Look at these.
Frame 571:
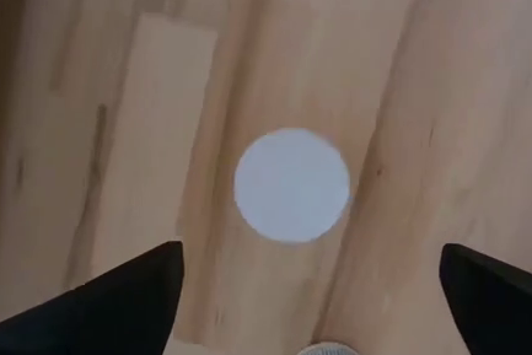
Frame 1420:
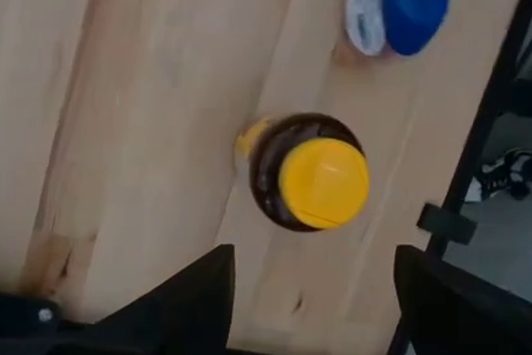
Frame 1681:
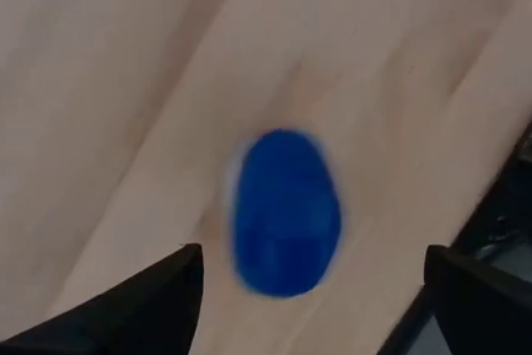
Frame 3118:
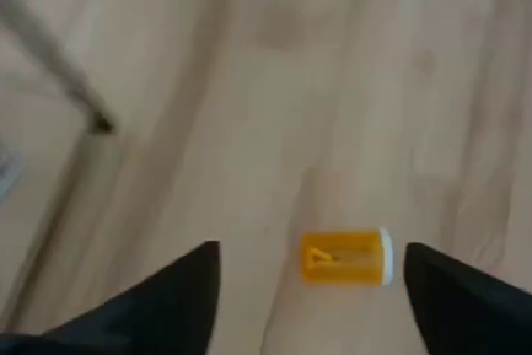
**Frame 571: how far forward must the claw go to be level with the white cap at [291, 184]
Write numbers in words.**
five centimetres

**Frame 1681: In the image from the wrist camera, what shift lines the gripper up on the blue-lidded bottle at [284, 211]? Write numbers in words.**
left: one centimetre and up: zero centimetres

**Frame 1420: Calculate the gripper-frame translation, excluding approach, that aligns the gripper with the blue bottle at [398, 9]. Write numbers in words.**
right: six centimetres and up: eight centimetres

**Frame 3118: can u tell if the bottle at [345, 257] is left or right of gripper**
right

